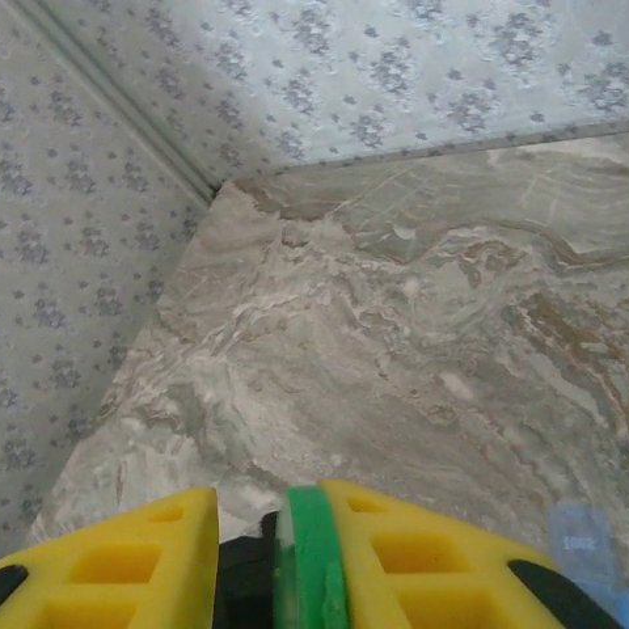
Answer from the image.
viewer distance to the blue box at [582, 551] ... 0.278 m.
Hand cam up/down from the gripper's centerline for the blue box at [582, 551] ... Down.
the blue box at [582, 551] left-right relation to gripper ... Right.
